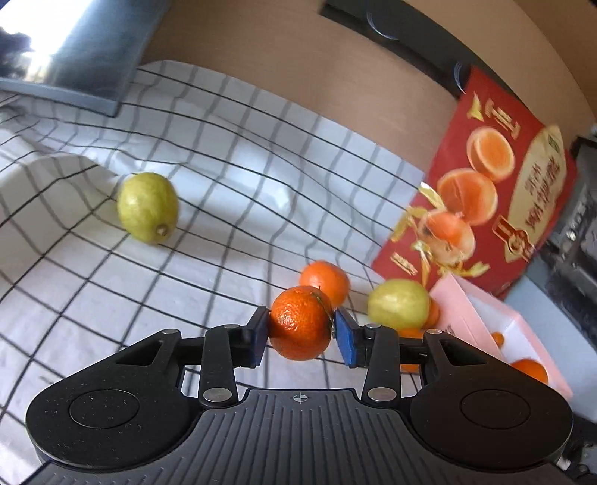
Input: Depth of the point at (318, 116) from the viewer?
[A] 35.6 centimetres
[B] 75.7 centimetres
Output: A
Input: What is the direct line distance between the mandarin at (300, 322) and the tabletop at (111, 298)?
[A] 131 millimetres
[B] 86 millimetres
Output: A
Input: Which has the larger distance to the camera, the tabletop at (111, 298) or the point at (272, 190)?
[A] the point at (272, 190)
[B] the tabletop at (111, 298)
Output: A
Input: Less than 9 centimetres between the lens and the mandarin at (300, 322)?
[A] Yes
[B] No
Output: B
